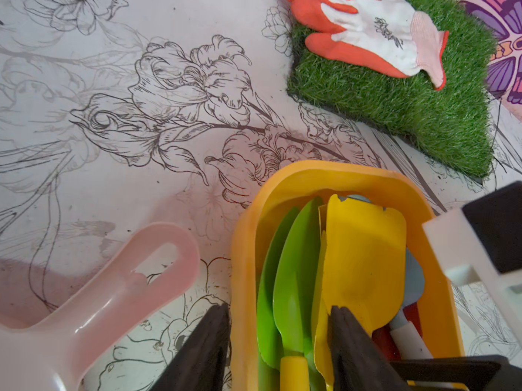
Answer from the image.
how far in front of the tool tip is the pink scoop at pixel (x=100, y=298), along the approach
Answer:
1.8 centimeters.
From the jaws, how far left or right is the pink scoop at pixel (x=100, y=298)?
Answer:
Left 8.6 centimeters.
